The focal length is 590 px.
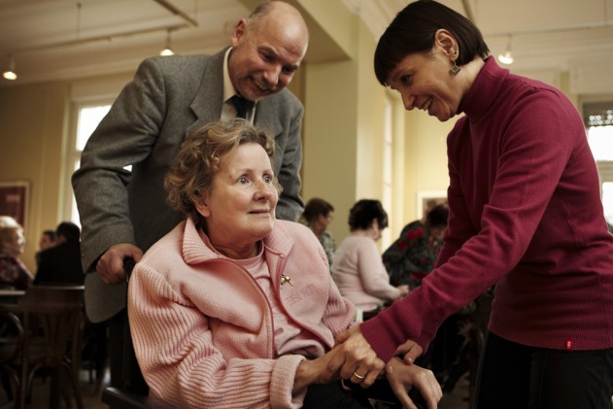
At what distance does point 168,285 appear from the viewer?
1252 mm

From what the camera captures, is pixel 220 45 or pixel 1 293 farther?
pixel 220 45

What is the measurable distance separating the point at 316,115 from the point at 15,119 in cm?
558

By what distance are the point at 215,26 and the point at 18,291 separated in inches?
177

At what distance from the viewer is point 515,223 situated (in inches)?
45.1

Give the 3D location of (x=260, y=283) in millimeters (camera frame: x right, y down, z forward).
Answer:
(-110, 190, 1422)

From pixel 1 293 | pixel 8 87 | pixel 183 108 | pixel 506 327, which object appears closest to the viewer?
pixel 506 327

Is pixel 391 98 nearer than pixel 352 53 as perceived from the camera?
No

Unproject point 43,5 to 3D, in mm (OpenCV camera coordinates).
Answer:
(-3140, -2376, 7206)

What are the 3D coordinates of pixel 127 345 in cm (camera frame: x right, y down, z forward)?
(-40, 31, 132)

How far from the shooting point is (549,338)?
50.3 inches

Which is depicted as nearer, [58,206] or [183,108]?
[183,108]

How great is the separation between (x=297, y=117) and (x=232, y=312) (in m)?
0.90

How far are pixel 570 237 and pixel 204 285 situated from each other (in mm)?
796

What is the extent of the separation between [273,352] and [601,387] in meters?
0.72

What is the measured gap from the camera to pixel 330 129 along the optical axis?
20.5 feet

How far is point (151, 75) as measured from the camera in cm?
170

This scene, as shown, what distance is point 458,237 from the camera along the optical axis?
5.20 feet

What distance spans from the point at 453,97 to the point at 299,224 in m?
0.53

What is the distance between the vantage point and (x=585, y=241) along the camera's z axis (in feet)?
4.08

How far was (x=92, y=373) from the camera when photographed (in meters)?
5.36

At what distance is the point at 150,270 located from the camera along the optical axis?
1.27m

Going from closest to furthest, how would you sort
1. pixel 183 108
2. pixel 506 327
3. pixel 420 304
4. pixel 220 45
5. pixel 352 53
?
1. pixel 420 304
2. pixel 506 327
3. pixel 183 108
4. pixel 352 53
5. pixel 220 45
